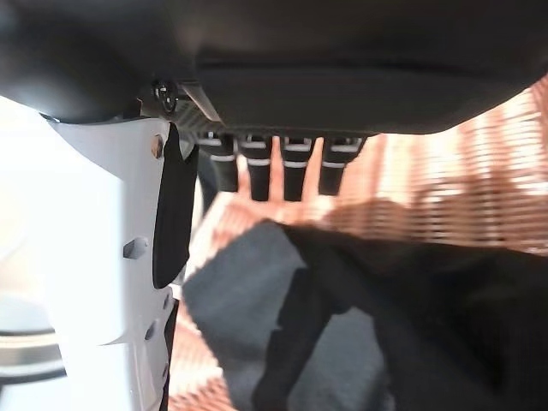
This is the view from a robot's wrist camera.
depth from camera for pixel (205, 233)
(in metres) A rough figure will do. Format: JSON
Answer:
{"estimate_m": 0.28}
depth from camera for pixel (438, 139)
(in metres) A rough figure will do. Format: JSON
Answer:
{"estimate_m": 0.20}
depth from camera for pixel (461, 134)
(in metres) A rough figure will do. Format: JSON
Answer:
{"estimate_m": 0.19}
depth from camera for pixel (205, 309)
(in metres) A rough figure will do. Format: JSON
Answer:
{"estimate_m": 0.26}
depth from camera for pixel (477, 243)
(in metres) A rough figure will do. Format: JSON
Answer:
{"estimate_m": 0.19}
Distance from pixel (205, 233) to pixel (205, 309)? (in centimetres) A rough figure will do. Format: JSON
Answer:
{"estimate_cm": 8}
